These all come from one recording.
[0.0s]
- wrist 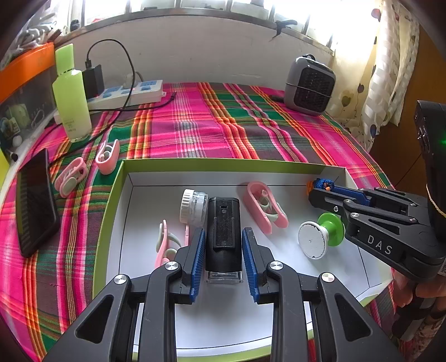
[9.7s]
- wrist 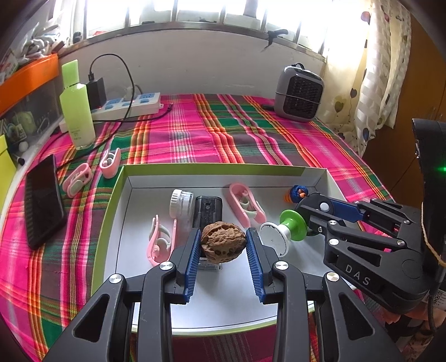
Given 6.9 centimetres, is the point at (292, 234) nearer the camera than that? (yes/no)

No.

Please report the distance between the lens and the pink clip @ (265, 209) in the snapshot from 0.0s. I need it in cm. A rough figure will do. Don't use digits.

Fourteen centimetres.

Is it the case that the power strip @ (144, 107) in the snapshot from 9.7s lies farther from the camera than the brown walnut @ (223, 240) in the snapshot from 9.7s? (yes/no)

Yes.

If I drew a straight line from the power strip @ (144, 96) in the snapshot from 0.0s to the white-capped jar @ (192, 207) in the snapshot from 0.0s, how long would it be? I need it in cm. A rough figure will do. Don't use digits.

Twenty-six centimetres.

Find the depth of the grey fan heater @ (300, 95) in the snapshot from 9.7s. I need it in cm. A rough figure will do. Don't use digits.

Thirty-two centimetres.

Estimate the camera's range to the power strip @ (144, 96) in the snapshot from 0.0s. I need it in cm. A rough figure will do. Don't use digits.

Twenty-six centimetres.

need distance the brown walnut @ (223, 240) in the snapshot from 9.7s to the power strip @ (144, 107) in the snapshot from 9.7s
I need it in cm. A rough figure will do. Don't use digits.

Thirty-two centimetres.

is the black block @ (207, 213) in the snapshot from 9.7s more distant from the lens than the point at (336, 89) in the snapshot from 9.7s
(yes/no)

No.

